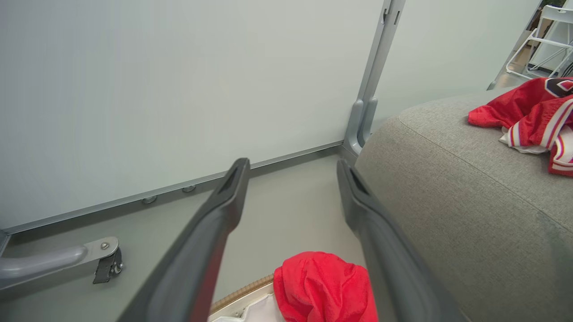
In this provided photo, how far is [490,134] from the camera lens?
360 mm

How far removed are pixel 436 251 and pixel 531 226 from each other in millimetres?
140

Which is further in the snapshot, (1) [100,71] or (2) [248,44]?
(2) [248,44]

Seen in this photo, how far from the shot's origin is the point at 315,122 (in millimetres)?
685

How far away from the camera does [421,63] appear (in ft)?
2.49

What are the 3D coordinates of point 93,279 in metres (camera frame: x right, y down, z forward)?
(-0.408, 0.265, 0.435)

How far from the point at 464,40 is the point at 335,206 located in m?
0.80

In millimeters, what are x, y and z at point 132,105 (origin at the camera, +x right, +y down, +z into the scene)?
(-298, -93, 414)

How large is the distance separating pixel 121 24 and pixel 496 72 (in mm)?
1540

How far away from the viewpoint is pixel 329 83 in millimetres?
622

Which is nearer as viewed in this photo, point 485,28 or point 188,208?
point 188,208

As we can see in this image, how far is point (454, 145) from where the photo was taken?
0.36m

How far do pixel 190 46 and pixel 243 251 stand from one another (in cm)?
45.4

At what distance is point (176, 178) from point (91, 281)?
10.60 inches

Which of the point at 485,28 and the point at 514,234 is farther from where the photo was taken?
the point at 485,28

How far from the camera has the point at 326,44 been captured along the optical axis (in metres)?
0.54

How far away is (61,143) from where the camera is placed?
1.271ft

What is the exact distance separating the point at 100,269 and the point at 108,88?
13.66 inches

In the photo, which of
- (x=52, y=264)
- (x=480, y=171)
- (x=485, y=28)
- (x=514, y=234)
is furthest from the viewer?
(x=485, y=28)

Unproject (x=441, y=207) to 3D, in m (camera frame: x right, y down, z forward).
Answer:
(0.251, 0.088, 0.352)

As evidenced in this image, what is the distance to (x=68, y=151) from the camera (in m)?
0.40

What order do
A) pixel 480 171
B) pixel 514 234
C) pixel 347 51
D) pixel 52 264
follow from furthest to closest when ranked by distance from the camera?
pixel 347 51
pixel 52 264
pixel 480 171
pixel 514 234

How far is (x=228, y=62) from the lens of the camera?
456 millimetres
